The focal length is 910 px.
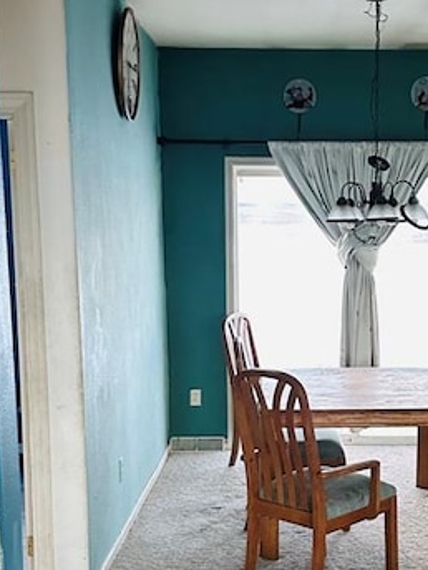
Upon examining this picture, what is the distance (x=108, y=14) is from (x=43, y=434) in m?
1.96

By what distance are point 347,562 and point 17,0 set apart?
2578 millimetres

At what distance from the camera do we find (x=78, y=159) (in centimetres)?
357

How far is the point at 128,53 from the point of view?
4638 mm

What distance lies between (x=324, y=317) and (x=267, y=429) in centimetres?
287

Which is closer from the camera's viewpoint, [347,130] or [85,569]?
[85,569]

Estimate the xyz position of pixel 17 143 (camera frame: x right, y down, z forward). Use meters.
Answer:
(-0.69, -0.50, 3.46)

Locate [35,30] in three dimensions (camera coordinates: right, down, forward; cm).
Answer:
(-62, -90, 344)

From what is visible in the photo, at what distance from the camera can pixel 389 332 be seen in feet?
20.3

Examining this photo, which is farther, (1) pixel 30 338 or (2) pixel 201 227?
(2) pixel 201 227

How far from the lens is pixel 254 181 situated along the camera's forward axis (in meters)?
6.19

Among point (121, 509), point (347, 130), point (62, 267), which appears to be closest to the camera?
point (62, 267)

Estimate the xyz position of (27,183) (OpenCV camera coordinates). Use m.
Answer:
(-0.66, -0.36, 3.45)

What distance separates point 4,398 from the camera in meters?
2.54

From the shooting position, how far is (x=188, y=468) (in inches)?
217

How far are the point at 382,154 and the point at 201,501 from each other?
97.7 inches

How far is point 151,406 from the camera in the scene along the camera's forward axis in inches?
210

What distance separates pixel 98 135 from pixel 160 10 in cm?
120

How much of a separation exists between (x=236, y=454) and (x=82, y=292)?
2.15 metres

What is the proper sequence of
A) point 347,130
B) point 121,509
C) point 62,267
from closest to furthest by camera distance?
point 62,267, point 121,509, point 347,130

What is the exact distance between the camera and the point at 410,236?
241 inches

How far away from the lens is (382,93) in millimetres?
5823

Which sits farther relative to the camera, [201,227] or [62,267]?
[201,227]
